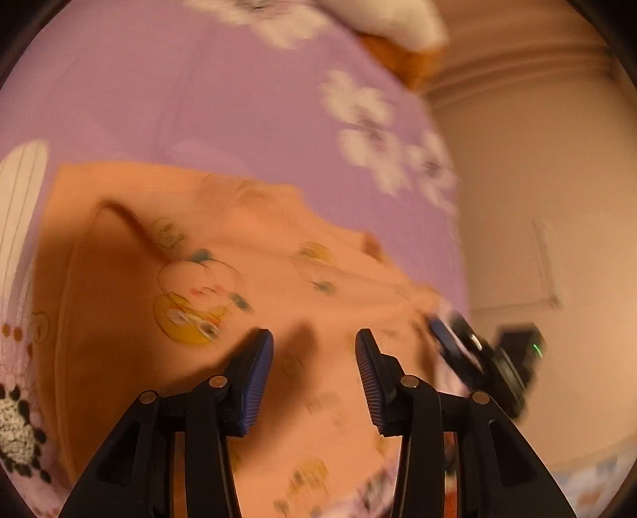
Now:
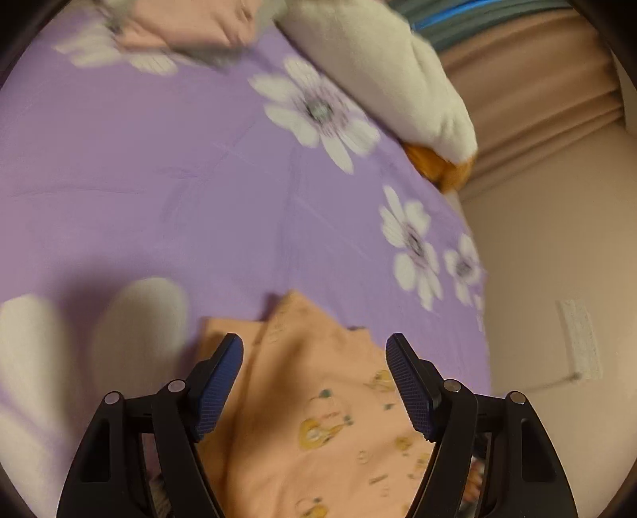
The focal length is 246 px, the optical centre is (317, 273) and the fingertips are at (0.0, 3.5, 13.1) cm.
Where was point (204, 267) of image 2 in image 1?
[70, 116]
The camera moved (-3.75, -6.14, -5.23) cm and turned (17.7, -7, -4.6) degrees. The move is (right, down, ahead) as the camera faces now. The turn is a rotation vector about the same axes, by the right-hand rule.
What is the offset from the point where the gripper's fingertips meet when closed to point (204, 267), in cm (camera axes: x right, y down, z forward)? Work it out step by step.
Same point in image 1: (70, 116)
Lens distortion: too large to triangulate
Estimated depth ≈ 14.5 cm
Right of the camera ≈ -7.2 cm
Down from the camera ≈ -0.4 cm
Offset = (right, down, depth) - fingertips = (-7.2, -0.4, 14.5) - (0.0, 3.5, 13.1) = (-7.2, -3.9, 1.4) cm
Between the fingers? no
